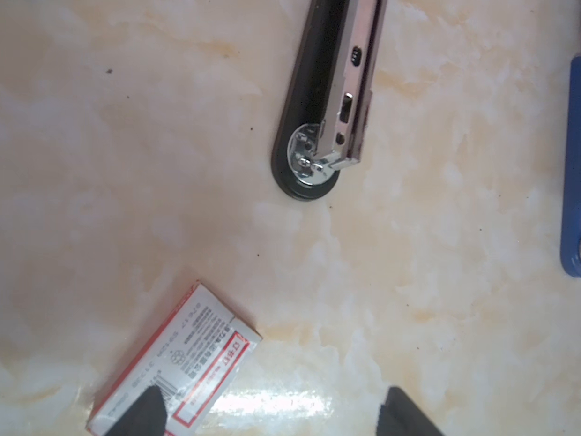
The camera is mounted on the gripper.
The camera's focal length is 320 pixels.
Question: Q: how far are the fingertips from the red-and-white box at pixel 192,358?
Answer: roughly 57 millimetres

